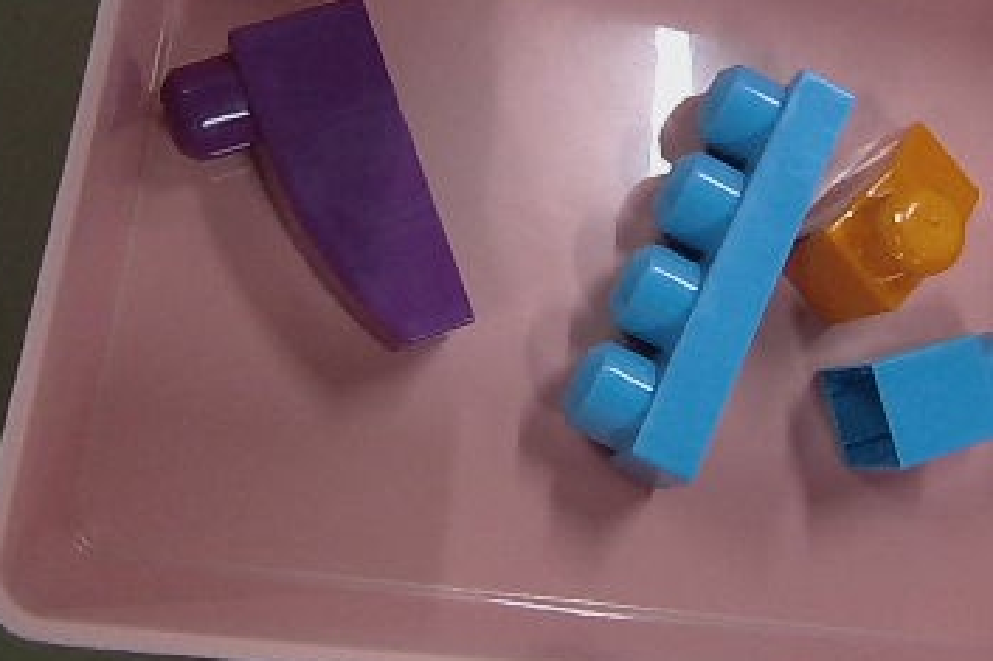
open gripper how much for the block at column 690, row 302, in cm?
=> 3.6 centimeters.
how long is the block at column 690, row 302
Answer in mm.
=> 121 millimeters.
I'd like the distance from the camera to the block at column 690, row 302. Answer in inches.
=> 14.5 inches.
